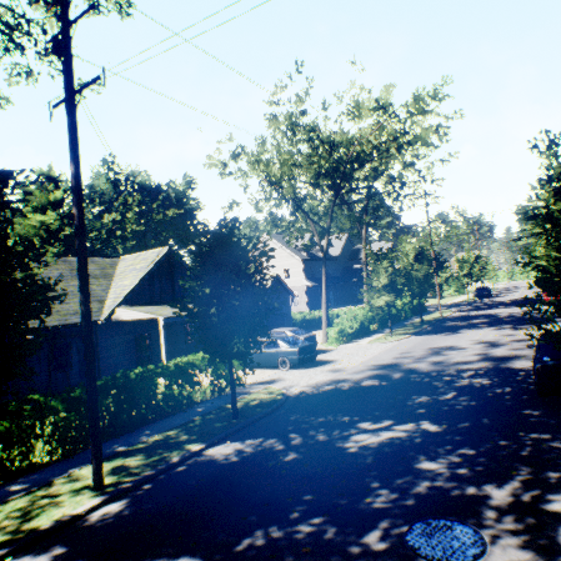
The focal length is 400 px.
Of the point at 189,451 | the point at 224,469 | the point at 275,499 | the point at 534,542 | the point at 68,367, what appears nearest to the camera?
the point at 534,542

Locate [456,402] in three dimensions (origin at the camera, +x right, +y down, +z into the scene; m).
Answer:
(5.37, 3.72, 12.29)

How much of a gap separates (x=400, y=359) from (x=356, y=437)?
10179mm

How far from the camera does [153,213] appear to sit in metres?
79.0

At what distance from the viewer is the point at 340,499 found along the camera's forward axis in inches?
298

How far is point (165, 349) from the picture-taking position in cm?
2164

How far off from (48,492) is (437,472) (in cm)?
834

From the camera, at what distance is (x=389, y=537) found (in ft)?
20.6

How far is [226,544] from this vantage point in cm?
663

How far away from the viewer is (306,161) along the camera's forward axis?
24887mm

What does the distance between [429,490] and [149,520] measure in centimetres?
520

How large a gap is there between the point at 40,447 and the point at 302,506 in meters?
9.04

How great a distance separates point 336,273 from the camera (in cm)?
6129

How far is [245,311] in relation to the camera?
12.0 m

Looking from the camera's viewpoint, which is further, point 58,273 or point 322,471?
point 58,273

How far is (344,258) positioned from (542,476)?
5737 centimetres

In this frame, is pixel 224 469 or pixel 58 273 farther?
pixel 58 273

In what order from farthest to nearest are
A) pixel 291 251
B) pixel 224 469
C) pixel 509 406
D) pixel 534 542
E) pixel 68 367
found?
pixel 291 251
pixel 68 367
pixel 509 406
pixel 224 469
pixel 534 542

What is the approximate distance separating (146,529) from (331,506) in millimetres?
3324

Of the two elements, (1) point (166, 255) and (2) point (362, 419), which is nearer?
(2) point (362, 419)

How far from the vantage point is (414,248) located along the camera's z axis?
1328 inches

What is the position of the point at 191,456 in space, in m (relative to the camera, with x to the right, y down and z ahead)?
(-2.26, 4.49, 10.45)

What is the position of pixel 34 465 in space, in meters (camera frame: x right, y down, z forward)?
(-6.32, 4.74, 10.57)
